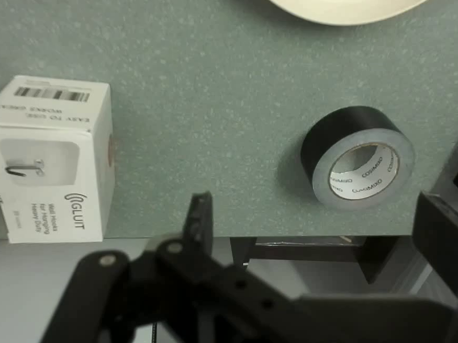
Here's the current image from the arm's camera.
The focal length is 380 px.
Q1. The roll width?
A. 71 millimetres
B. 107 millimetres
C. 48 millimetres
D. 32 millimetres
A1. B

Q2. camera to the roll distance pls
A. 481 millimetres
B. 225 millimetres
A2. A

